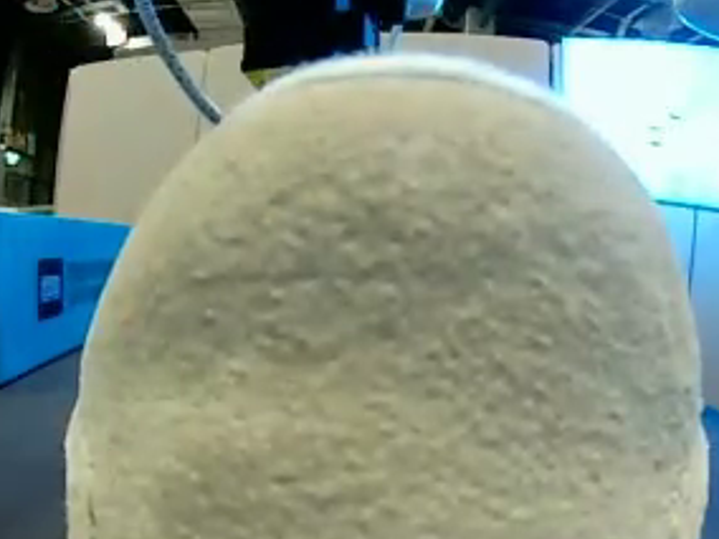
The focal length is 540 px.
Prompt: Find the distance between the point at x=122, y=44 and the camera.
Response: 218.4 inches

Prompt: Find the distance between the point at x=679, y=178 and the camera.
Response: 65.8 inches

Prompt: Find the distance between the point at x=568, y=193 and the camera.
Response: 1.9 inches

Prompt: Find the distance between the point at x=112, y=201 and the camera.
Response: 98.2 inches

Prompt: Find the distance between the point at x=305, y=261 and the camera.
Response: 1.9 inches

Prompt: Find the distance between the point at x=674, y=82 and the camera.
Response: 66.0 inches

